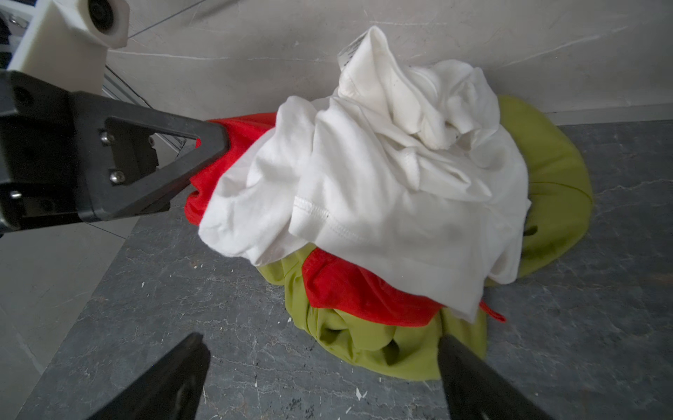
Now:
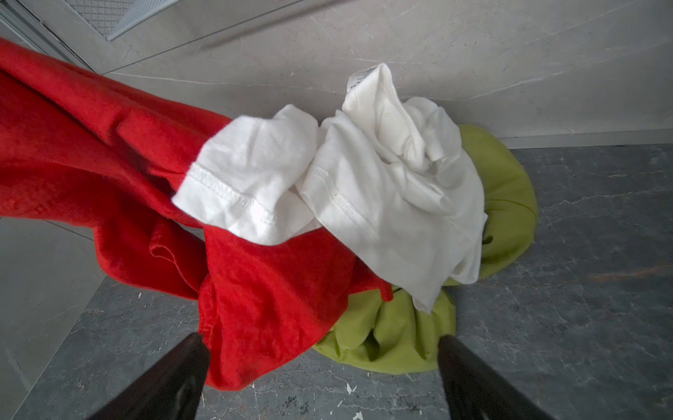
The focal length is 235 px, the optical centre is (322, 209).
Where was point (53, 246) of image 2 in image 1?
[56, 233]
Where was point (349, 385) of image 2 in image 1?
[359, 390]
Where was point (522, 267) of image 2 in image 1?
[563, 265]
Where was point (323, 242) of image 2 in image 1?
moved
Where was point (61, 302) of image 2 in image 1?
[68, 289]
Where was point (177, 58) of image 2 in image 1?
[171, 30]
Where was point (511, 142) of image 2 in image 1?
[553, 118]
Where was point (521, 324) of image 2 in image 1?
[562, 331]
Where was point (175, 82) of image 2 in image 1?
[171, 59]
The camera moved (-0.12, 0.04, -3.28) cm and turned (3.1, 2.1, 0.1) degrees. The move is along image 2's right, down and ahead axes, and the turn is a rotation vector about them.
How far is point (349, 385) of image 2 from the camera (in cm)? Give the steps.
Match in image 1: (359, 390)
Lens distortion: small, but non-square pixels can throw off triangulation
Estimated depth ≈ 27.0 cm
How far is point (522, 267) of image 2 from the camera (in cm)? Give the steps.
Match in image 1: (563, 265)
Lens distortion: small
Corrected for the turn = (563, 265) rotated by (-3.1, -2.1, -0.1) degrees = (549, 276)
Parallax in x = 549 - 522 = 27 px
Pixels from centre = 549 - 322 = 227 px
Depth = (focal length · move right - pixels from centre · move ahead) / parallax = (235 · (-0.12) - 227 · (-3.28)) / 27 = (-28.2 - (-744.56)) / 27 = 716.36 / 27 = 26.5 cm
